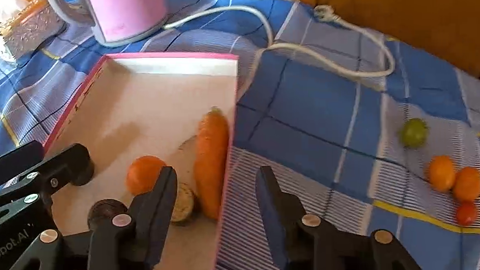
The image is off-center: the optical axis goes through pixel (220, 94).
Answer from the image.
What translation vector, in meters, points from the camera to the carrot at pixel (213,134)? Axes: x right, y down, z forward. [-0.002, 0.026, 0.217]
